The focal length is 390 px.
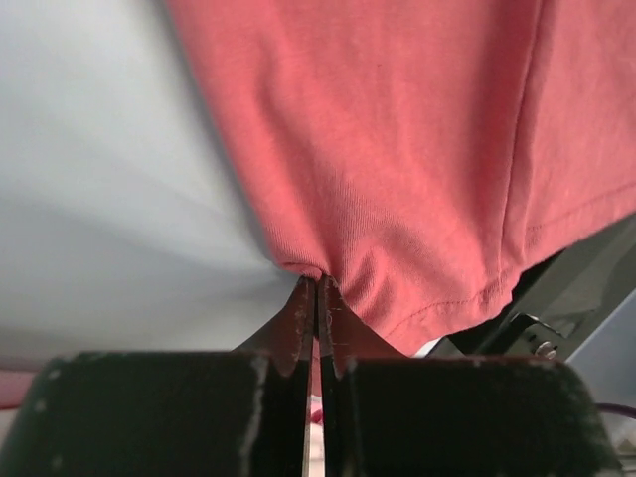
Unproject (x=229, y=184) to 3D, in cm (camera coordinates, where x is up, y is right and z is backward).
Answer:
(1.7, -2.9, -12.5)

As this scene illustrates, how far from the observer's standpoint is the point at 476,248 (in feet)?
0.568

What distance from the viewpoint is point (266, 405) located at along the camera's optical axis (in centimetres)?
3.7

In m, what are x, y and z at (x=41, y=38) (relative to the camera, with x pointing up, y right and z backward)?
(0.045, -0.063, -0.088)

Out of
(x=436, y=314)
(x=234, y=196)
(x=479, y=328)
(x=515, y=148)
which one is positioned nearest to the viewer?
(x=234, y=196)

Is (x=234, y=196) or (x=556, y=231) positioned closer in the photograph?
(x=234, y=196)

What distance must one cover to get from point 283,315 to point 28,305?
0.265ft

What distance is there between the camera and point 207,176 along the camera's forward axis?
0.396 feet

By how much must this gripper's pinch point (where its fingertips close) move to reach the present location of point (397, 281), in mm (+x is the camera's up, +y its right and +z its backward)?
(-1, 34, -10)

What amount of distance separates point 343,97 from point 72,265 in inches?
3.83

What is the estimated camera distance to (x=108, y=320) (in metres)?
0.131

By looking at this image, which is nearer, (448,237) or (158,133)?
(158,133)

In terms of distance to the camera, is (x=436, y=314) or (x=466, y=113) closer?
(x=466, y=113)

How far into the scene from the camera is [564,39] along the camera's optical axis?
142 mm

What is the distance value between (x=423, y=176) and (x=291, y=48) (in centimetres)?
6.7

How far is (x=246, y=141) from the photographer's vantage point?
0.114 meters

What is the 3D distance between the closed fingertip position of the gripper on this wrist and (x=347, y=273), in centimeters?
1.5

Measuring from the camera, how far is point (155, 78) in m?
0.101

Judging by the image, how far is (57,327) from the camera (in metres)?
0.125

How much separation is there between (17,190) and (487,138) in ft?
0.512

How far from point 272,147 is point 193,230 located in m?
0.038

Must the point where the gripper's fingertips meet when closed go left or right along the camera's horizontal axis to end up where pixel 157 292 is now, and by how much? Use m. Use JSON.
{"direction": "left", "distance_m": 0.054}

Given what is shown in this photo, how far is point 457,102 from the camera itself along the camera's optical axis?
0.141m

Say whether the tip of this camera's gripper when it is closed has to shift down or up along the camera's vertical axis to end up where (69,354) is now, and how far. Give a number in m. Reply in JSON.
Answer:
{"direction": "down", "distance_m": 0.023}

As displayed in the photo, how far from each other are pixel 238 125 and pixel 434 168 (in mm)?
76

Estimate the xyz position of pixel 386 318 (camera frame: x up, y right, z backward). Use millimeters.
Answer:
(-35, 28, -164)

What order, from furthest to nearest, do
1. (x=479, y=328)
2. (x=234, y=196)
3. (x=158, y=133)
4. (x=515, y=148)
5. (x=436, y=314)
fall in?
(x=479, y=328)
(x=436, y=314)
(x=515, y=148)
(x=234, y=196)
(x=158, y=133)
